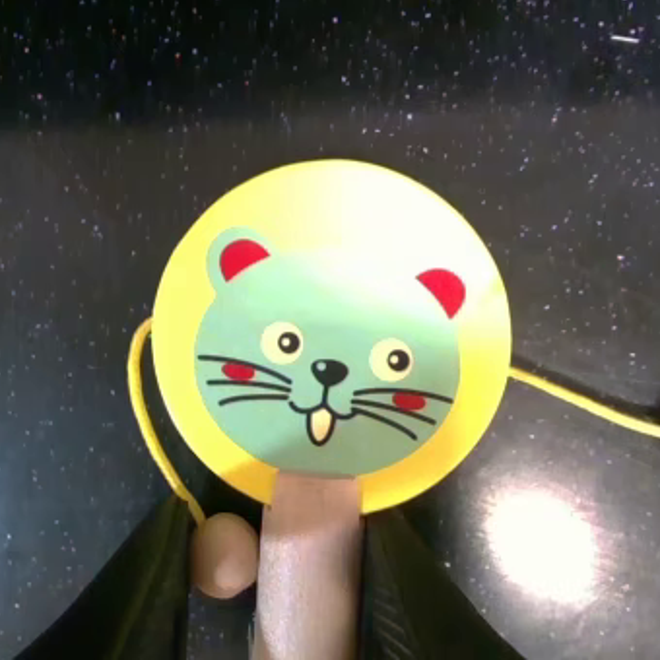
The round yellow cat-face drum toy seen at x=332, y=338 — how wide is it in reality? I need it in millimeters. A rough figure will do.
50
Tell me the distance from the viewpoint to the round yellow cat-face drum toy seen at x=332, y=338. I need it in millimeters. A rough figure will do.
86
